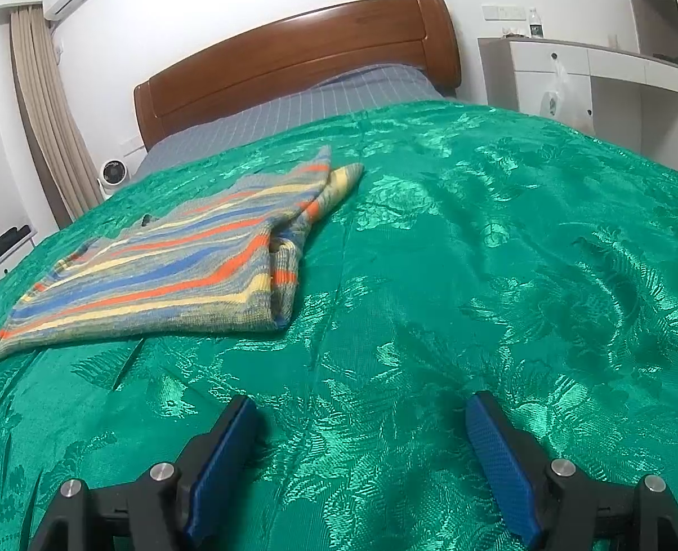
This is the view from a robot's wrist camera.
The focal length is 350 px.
Figure out the depth difference between the white cabinet at pixel 580,74 and the closer bedspread at pixel 552,271
Answer in centimetres. A rough figure will do.
=> 91 centimetres.
How far into the scene is the surface at 135,383, counting from the camera? Answer in centimetres. A rough figure will do.
=> 13 centimetres.
Check which of the surface at 358,500 and the surface at 372,313 is farther from the camera.
=> The surface at 372,313.
Note to self: check how much farther the surface at 250,335 is from the camera than the surface at 376,492. Answer in centimetres. A rough figure will do.
=> 7 centimetres.
The bedspread at pixel 552,271 and the white cabinet at pixel 580,74: distance? Answer in centimetres. A rough figure will do.
=> 159 centimetres.
How far away does the surface at 256,453 sit from the point where this was shot? Answer in centimetres. A rough figure will do.
=> 9 centimetres.
The surface at 365,442 is how far from the camera? Answer in centimetres. A rough figure will do.
=> 9 centimetres.
